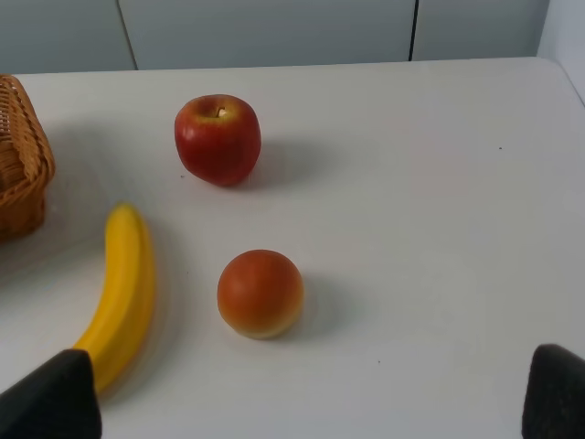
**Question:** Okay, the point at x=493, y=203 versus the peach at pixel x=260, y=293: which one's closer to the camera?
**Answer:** peach at pixel x=260, y=293

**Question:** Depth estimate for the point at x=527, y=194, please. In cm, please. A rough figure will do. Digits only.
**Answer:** 52

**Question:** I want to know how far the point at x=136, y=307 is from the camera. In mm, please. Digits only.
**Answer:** 407

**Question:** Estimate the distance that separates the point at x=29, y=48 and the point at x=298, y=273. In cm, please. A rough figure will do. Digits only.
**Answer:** 61

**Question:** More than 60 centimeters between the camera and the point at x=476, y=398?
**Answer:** no

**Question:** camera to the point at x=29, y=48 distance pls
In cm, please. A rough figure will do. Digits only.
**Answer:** 80

